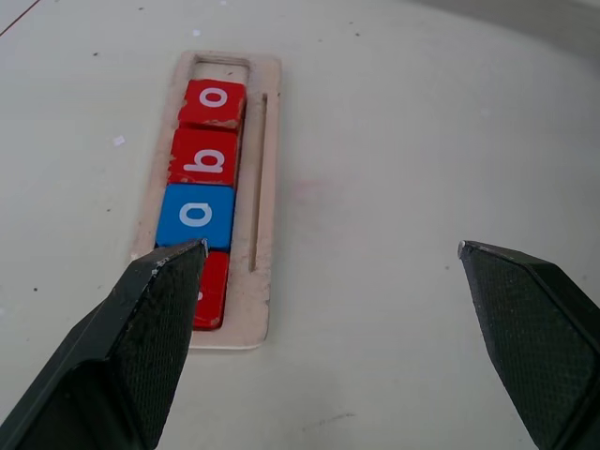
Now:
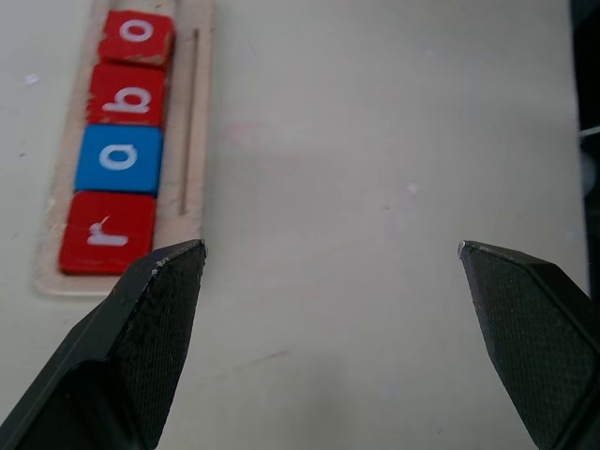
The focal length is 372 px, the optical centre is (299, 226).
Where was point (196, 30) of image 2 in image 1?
[265, 95]
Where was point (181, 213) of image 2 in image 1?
[251, 269]
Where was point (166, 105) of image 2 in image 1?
[238, 165]
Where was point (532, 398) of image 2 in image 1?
on the gripper
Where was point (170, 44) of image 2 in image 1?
[242, 108]
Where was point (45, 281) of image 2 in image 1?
hidden
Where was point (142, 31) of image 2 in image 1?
[218, 97]
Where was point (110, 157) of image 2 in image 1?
[188, 214]
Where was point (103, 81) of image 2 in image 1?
[183, 143]
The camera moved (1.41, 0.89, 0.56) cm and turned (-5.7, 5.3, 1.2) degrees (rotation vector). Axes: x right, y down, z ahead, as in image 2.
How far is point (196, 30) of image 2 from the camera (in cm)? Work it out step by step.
Match in image 1: (265, 95)
Lens distortion: small
Corrected for the turn = (265, 95) rotated by (5.7, -5.3, -1.2) degrees = (224, 51)
Shift in x = 224 - 196 = 28 px
Pixels from centre = 224 - 299 = -75 px
Depth = (focal length * move right - pixels from centre * move ahead) / shift = (372 * 1.41 - (-75) * 0.56) / 28 = (524.52 - (-42)) / 28 = 566.52 / 28 = 20.2 cm
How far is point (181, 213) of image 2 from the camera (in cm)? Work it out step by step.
Match in image 1: (251, 269)
Lens distortion: small
Corrected for the turn = (251, 269) rotated by (5.7, -5.3, -1.2) degrees = (216, 234)
Shift in x = 216 - 181 = 35 px
Pixels from centre = 216 - 299 = -83 px
Depth = (focal length * move right - pixels from centre * move ahead) / shift = (372 * 1.41 - (-83) * 0.56) / 35 = (524.52 - (-46.48)) / 35 = 571 / 35 = 16.3 cm
